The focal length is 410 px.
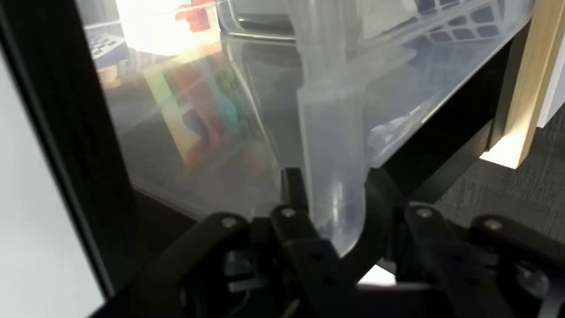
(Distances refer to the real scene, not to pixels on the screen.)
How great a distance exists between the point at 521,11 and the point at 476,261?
0.281 meters

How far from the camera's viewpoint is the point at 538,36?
0.361 metres

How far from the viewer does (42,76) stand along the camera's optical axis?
9.1 cm

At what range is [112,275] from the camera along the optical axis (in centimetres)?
12.6

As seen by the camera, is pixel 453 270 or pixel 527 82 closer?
pixel 453 270

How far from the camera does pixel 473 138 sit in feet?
1.164

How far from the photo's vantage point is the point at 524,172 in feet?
4.323

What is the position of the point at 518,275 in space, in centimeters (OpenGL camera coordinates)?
(6.5, -3.2, -11.6)

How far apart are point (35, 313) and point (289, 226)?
0.259 ft

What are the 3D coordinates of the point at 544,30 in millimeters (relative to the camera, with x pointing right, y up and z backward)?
(222, 109, -357)

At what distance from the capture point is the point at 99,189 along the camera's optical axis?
11.2 centimetres

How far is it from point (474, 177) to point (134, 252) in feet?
4.873

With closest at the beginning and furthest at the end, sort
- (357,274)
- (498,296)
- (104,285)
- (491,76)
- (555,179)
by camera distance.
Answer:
(498,296), (104,285), (357,274), (491,76), (555,179)

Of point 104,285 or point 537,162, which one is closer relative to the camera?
point 104,285

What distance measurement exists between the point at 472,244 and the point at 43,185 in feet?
0.401

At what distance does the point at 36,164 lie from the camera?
0.100m

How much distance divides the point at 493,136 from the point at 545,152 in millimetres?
1037

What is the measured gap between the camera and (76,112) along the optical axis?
0.099 meters

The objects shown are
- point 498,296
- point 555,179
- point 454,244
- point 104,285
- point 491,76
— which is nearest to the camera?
point 498,296

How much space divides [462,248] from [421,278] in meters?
0.014

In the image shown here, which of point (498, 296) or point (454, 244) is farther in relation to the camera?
point (454, 244)

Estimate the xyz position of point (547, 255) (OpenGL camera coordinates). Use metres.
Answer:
(0.069, -0.025, -0.110)

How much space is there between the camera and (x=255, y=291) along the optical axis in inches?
4.79
